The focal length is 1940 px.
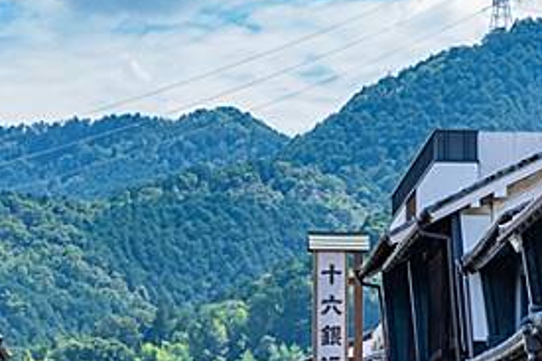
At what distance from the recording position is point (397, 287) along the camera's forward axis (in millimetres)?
49499

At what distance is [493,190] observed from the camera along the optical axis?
40.6m

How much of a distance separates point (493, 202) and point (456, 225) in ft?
3.20

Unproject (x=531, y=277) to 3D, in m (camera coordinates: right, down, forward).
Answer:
(4.50, 1.68, 33.92)

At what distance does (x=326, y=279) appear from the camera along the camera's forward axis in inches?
2290

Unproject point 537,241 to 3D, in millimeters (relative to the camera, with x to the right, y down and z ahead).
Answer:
(4606, 1065, 34017)

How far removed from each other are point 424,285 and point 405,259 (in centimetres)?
89

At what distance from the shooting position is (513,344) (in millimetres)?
28635

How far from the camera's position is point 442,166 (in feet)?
161

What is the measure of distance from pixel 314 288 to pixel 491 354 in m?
27.4

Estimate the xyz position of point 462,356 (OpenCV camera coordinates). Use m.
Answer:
(3.97, 3.65, 40.57)

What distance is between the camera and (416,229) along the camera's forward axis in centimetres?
4243

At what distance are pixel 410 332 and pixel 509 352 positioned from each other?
19452 millimetres

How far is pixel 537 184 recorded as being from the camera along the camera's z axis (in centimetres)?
4126

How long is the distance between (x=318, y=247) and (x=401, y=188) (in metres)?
4.56

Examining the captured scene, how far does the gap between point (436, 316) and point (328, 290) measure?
1339cm

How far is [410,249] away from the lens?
45666 mm

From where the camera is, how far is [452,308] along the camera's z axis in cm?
4192
